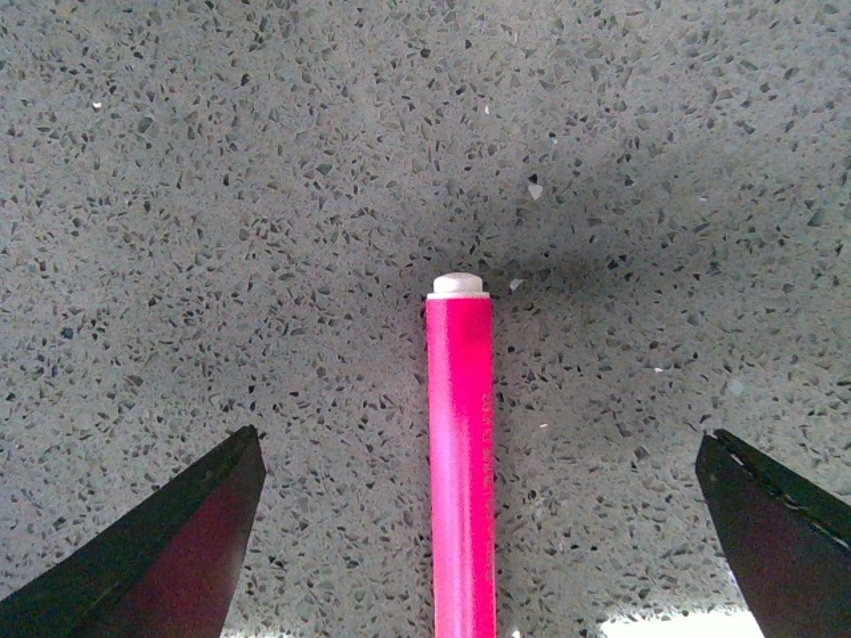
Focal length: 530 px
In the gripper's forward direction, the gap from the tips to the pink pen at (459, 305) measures 3.2 cm.
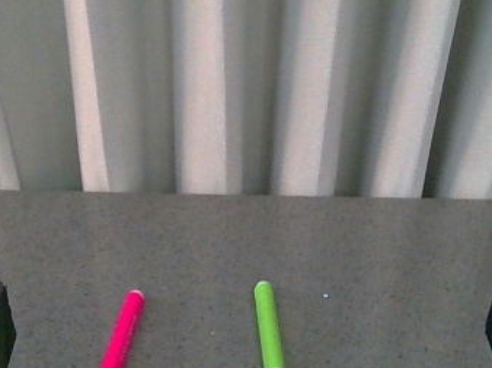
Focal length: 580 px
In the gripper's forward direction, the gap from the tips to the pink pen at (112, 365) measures 22.0 cm.
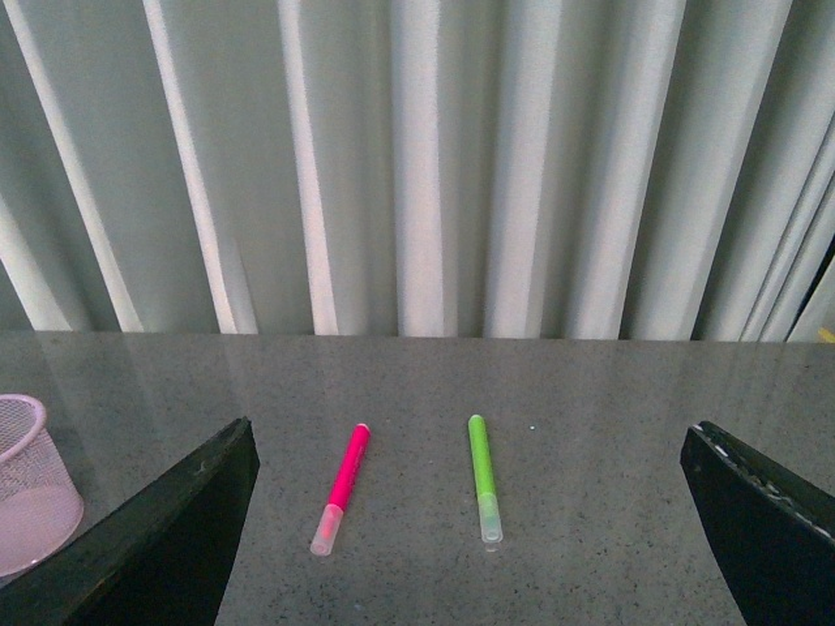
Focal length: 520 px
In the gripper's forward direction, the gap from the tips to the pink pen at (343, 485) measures 22.7 cm.
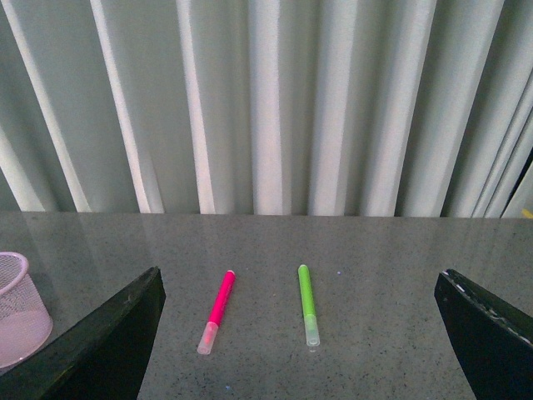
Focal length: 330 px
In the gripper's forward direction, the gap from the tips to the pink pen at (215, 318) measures 21.3 cm.
